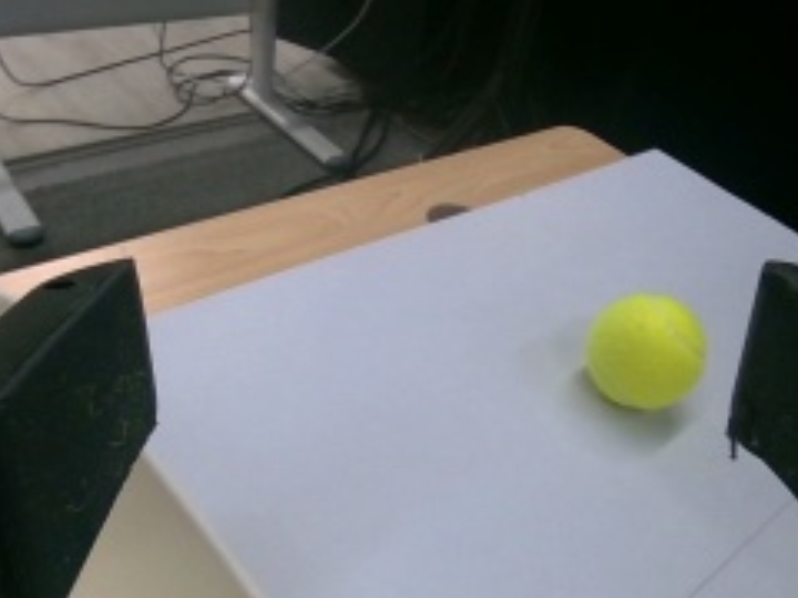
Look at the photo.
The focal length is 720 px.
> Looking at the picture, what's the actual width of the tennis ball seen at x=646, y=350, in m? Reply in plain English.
The real-world width of the tennis ball seen at x=646, y=350 is close to 0.066m.
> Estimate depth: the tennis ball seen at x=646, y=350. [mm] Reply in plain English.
The camera is separated from the tennis ball seen at x=646, y=350 by 391mm.
